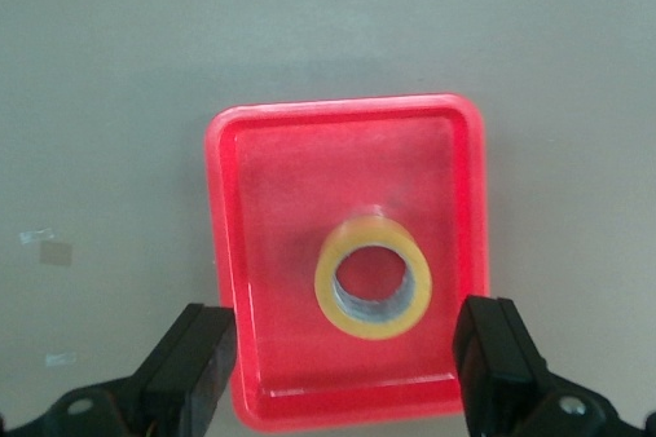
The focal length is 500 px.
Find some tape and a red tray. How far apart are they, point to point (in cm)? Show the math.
Tape: pixel (384, 318), depth ≈ 49.3 cm
Red tray: pixel (298, 168), depth ≈ 50.3 cm
Difference in the image plane ≈ 17.1 cm
Depth difference = 50.3 - 49.3 = 1.0 cm
Distance = √(difference in the image plane² + depth difference²) = √(17.1² + 1.0²) = 17.1 cm
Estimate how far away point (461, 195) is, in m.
0.514
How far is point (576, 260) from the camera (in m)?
0.540
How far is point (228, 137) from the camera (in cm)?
47.9
